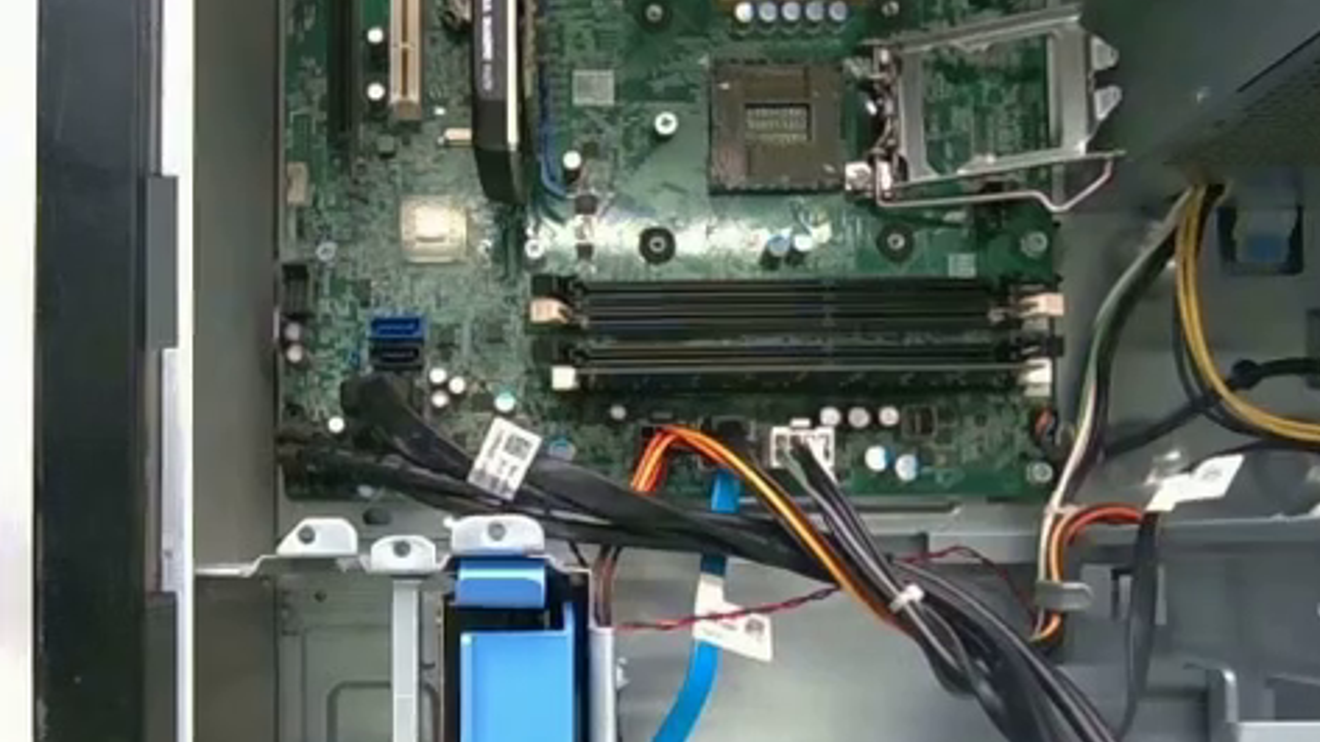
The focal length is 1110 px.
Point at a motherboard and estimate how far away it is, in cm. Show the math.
Location: (673, 129)
Endpoints: (284, 164), (1046, 172)
Span in pixels = sqrt((1046 - 284)**2 + (172 - 164)**2) = 762 px
Physical span ~ 23.6 cm
Distance = focal length * physical span / span in pixels = 1110 * 23.6 / 762 = 34.4 cm
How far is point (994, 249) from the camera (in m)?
0.35
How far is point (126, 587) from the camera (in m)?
0.19
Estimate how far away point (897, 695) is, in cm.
36.1
